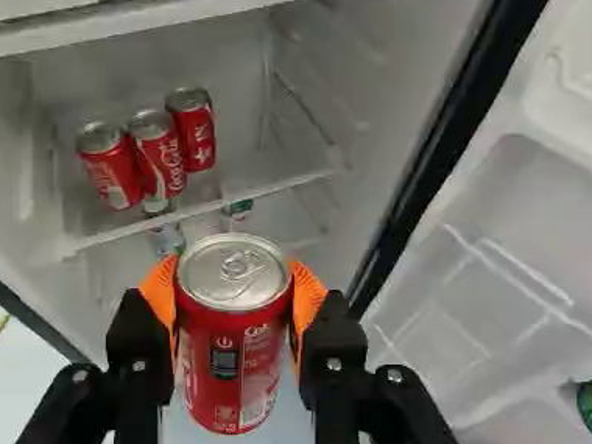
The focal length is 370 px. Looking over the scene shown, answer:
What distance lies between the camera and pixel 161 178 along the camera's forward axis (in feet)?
1.423

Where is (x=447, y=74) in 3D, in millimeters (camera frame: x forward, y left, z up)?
(341, -129, 127)

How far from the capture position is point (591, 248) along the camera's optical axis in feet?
0.902

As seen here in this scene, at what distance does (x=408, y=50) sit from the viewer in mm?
365

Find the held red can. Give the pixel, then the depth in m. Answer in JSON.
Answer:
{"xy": [231, 354], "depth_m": 0.141}

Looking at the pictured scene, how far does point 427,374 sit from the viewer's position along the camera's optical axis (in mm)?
461

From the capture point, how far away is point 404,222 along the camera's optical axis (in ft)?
1.570

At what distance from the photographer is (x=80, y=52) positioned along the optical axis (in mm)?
489

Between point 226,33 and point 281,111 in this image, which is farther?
point 281,111

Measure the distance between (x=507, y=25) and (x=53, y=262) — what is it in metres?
0.476

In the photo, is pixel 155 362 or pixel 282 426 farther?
pixel 282 426

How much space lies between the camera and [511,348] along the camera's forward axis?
354 millimetres

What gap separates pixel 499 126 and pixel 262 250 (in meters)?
0.204

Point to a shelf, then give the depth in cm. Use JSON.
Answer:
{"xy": [259, 179], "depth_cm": 51.6}

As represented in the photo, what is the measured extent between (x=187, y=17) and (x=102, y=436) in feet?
0.973

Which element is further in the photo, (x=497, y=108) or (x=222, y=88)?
(x=222, y=88)

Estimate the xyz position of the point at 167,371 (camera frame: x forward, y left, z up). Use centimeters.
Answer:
(12.3, 4.4, -5.2)

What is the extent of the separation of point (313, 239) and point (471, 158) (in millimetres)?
394

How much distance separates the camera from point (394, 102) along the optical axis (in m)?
0.406
